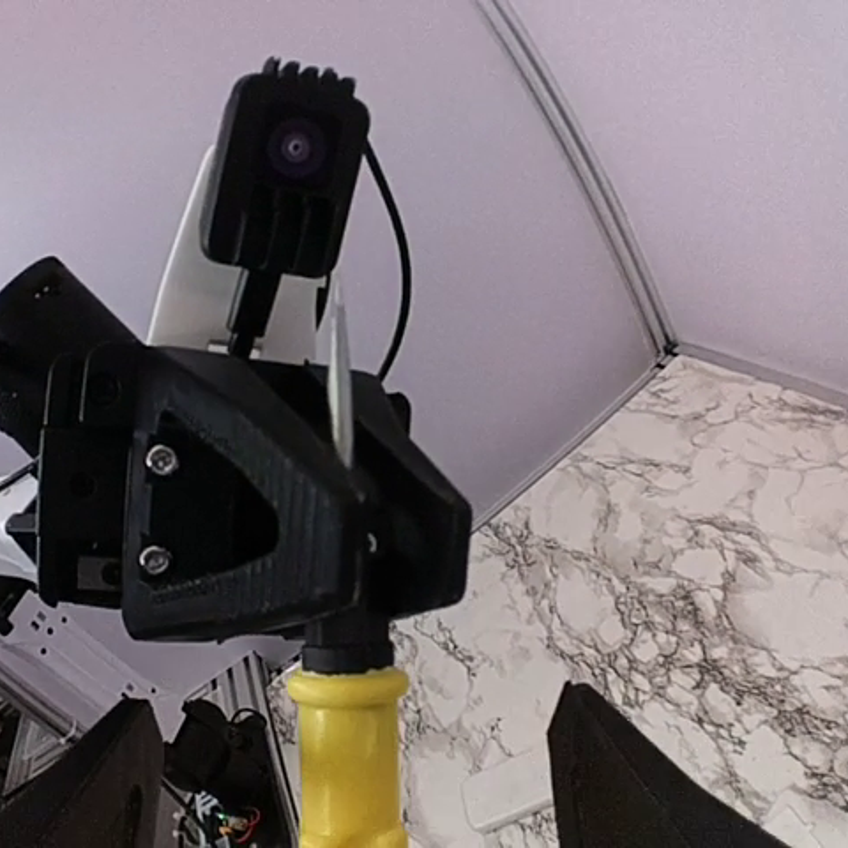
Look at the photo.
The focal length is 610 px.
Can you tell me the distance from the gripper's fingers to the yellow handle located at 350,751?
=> 0.015 meters.
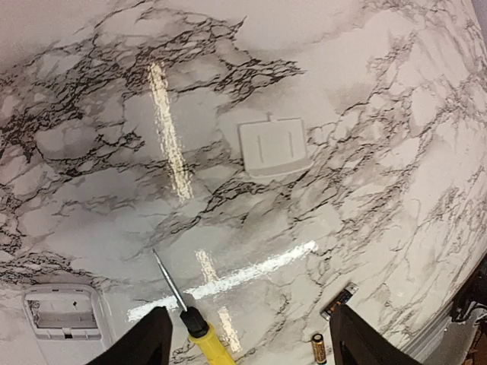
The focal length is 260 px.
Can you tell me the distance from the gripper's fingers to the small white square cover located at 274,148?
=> 0.111 meters.
